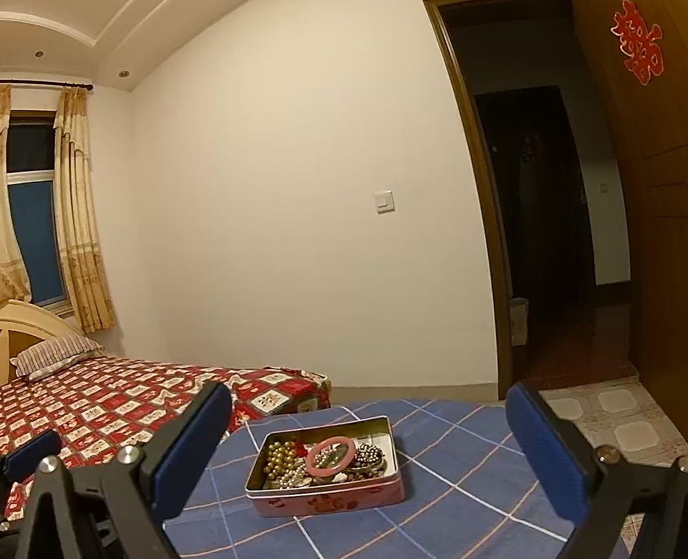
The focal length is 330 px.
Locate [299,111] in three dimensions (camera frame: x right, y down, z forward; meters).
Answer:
(-0.252, -0.915, 1.635)

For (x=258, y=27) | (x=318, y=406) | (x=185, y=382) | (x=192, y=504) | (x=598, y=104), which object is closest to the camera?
(x=192, y=504)

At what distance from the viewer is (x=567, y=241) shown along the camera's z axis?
2.549 meters

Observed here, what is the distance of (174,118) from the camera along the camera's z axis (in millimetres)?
2031

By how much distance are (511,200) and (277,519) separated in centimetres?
305.1

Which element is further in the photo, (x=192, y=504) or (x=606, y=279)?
(x=606, y=279)

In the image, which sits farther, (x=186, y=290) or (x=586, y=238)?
(x=586, y=238)

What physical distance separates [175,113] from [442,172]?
1979mm

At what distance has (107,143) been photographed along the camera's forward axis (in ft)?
6.716

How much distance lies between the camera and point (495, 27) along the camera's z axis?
2359 millimetres

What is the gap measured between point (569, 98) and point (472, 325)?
260.8 cm

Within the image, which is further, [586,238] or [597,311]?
[586,238]

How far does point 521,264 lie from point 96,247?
3565 mm

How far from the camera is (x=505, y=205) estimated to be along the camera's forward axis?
273.4cm

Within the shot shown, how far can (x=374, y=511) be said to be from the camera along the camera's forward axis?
32.7 centimetres

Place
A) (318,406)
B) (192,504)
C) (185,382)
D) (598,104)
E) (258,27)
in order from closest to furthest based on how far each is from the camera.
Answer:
(192,504) < (318,406) < (185,382) < (258,27) < (598,104)

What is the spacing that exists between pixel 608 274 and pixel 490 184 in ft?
7.231

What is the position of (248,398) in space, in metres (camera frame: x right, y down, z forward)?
(-0.230, 0.280, 0.729)

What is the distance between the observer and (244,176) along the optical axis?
72.46 inches

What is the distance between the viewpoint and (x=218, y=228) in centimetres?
197.9

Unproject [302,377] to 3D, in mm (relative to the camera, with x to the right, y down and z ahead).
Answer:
(-116, 268, 877)

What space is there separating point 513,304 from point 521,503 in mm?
2031

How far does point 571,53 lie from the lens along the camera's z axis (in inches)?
82.74
